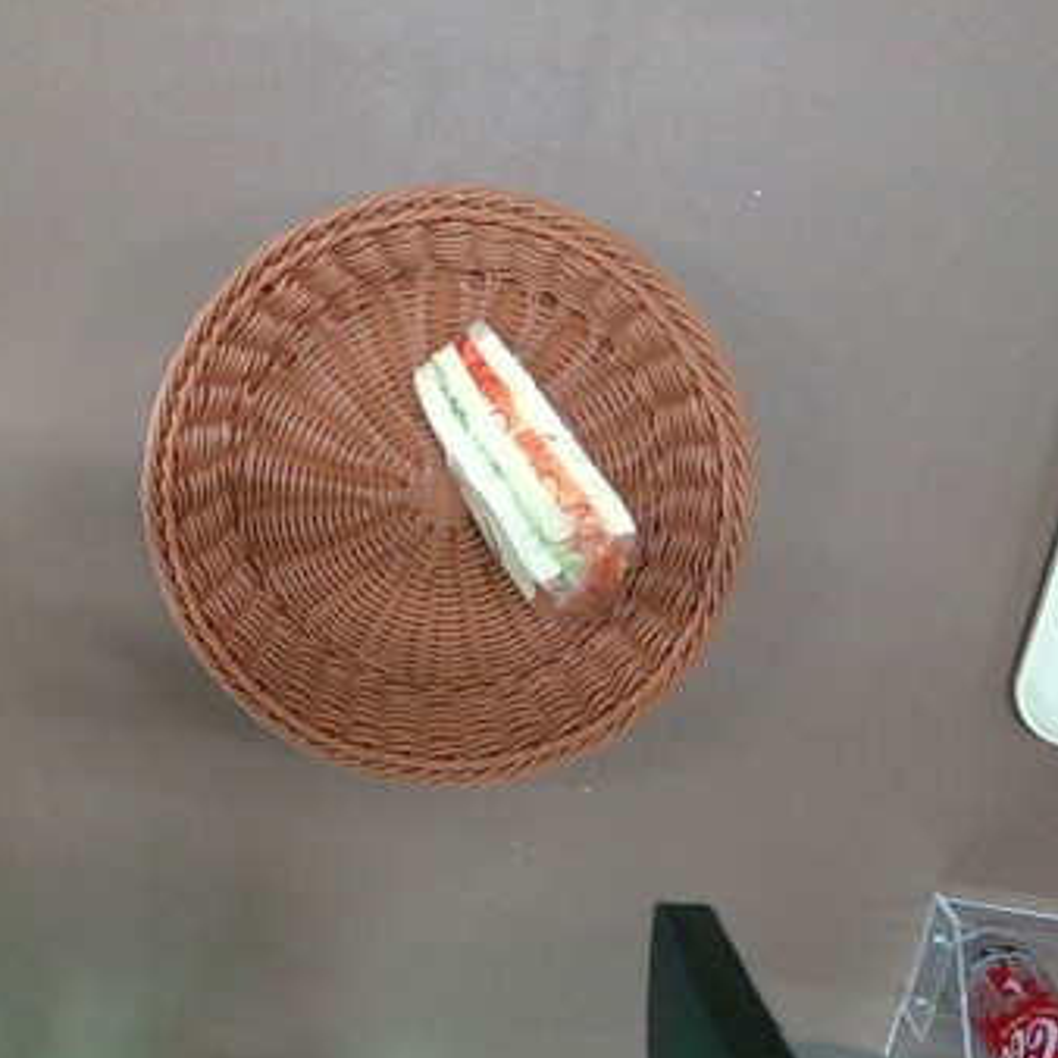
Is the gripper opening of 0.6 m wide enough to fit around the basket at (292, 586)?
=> yes
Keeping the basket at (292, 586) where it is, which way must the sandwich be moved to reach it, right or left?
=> left
